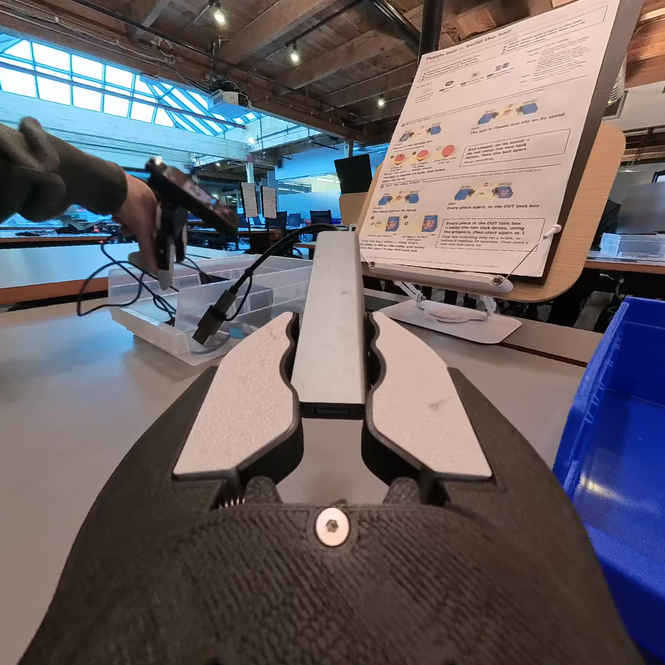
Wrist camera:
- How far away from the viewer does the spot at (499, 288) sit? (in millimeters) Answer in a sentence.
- Along the camera's viewing axis, the spot at (499, 288) is 359 mm out.
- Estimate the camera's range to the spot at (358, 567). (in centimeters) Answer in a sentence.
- The spot at (358, 567) is at a depth of 4.5 cm.
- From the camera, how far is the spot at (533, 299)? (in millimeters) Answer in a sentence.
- The range from the camera to the spot at (533, 299) is 346 mm.
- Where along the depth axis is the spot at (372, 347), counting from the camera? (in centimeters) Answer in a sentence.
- The spot at (372, 347) is at a depth of 10.3 cm.
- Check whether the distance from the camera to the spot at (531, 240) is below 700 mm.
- yes
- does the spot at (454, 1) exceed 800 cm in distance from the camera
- no
